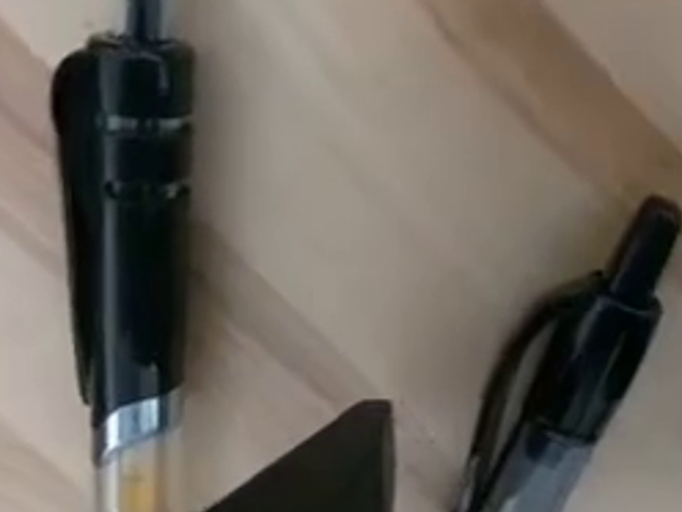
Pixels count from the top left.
Between the point at (254,441) and the point at (614,75), the one closer to the camera is the point at (614,75).
The z-distance from the camera to the point at (521,458) is 8 centimeters.
The camera is separated from the point at (83,458) by 10 centimeters.
distance from the point at (97,331) to the point at (614,75) is roughly 5 centimeters
The point at (314,463) and the point at (163,183) are 3 centimeters apart.
Relative to the camera, the point at (314,463) sits at a depth of 8 centimeters.
From where the picture was taken, the point at (97,331) is about 8 centimeters away.
Taking depth into account, the point at (83,458) and the point at (521,458) are 5 centimeters apart.
